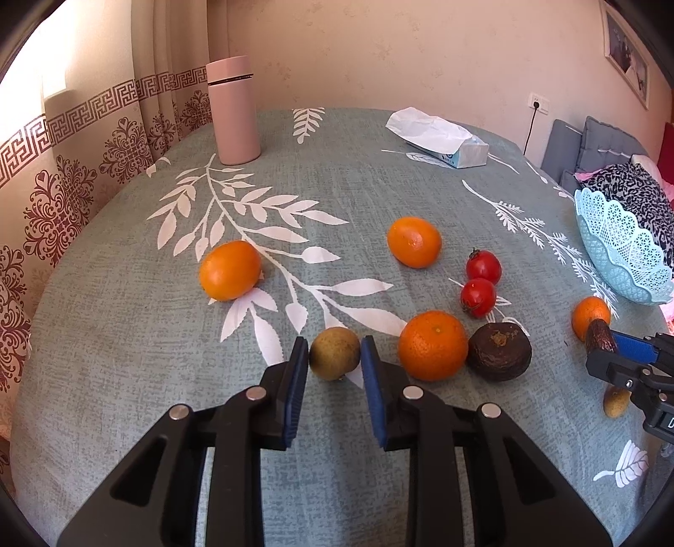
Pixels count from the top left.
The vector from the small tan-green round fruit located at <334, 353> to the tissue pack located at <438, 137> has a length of 34.9 centimeters.
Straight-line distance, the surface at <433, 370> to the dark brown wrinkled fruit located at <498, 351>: 4.3 centimeters.
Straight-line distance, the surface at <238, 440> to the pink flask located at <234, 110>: 36.4 centimeters.
